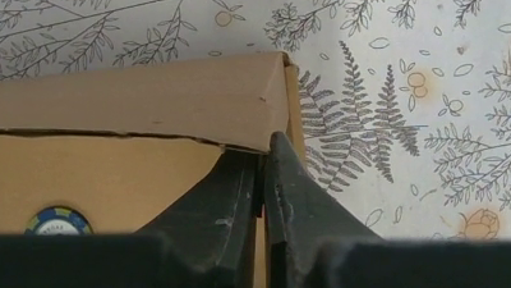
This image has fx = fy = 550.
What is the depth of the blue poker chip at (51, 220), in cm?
30.4
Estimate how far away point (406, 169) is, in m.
0.291
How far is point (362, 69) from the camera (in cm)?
29.1
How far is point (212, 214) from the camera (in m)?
0.088
